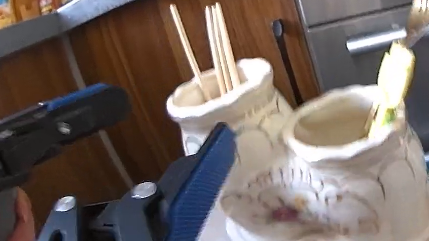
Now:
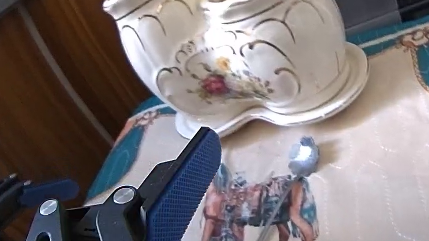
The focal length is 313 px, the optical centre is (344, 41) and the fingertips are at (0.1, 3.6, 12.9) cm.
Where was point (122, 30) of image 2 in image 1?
[186, 140]
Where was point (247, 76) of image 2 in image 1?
[326, 219]
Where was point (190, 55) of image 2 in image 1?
[265, 187]
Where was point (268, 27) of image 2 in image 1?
[362, 185]
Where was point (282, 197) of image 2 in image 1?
out of view
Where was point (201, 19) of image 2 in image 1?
[281, 153]
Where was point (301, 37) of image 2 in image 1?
[392, 193]
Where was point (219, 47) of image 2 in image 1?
[300, 188]
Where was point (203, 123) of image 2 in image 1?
[259, 240]
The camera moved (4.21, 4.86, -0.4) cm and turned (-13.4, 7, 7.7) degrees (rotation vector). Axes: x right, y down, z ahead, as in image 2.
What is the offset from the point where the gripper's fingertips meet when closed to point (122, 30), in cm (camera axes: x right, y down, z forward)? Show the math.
Match in image 1: (186, 140)
Lens distortion: too large to triangulate
Depth ≈ 18.8 cm
Right of the camera ≈ -16.3 cm
Down from the camera ≈ -0.9 cm
From the fingertips = (right, down, depth) − fingertips = (-16.3, -0.9, 18.8) − (0.1, 3.6, 12.9) = (-16.4, -4.5, 5.9) cm
Is that point where the fingertips would close? no
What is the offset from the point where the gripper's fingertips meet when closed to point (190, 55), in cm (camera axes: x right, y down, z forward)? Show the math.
Match in image 1: (265, 187)
Lens distortion: too large to triangulate
Depth ≈ 19.9 cm
Right of the camera ≈ -10.7 cm
Down from the camera ≈ 0.9 cm
From the fingertips = (right, down, depth) − fingertips = (-10.7, 0.9, 19.9) − (0.1, 3.6, 12.9) = (-10.8, -2.7, 7.0) cm
Is that point where the fingertips would close? no
